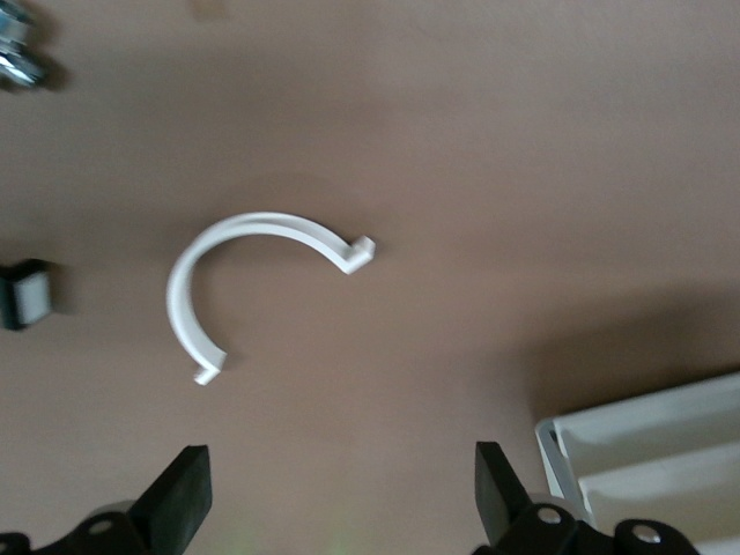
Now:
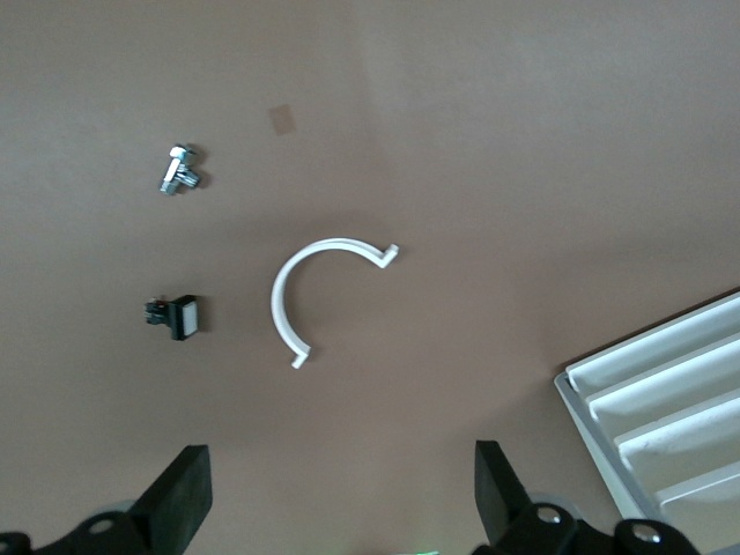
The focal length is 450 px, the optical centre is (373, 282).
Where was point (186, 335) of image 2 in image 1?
[26, 324]
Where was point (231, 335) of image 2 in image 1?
[106, 324]
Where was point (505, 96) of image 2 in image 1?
[596, 35]
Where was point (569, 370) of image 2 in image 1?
[557, 423]
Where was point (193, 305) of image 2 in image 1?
[40, 280]
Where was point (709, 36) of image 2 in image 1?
out of view
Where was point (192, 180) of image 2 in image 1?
[28, 75]
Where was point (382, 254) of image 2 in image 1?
[347, 251]
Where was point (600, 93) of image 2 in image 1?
out of view
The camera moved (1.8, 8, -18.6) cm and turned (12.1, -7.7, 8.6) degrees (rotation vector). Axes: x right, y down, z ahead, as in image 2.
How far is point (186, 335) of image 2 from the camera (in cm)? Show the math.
Match in image 1: (26, 324)
Lens distortion: small
Without the rotation = (26, 324) rotated by (-12.1, 7.7, -8.6) degrees = (115, 461)
Shift in y = 461 − 335 = 126 px
Pixels from centre = 461 − 282 = 179 px
Depth = (focal length × move down − pixels from centre × move ahead) / shift = (450 × 8 − 179 × (-18.6)) / 126 = (3600 − (-3329.4)) / 126 = 6929.4 / 126 = 55.0 cm
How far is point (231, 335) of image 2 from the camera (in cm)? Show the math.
Match in image 1: (106, 324)
Lens distortion: small
Without the rotation = (106, 324) rotated by (-12.1, 7.7, -8.6) degrees = (187, 452)
Shift in y = 452 − 335 = 117 px
Pixels from centre = 452 − 282 = 170 px
Depth = (focal length × move down − pixels from centre × move ahead) / shift = (450 × 8 − 170 × (-18.6)) / 117 = (3600 − (-3162)) / 117 = 6762 / 117 = 57.8 cm
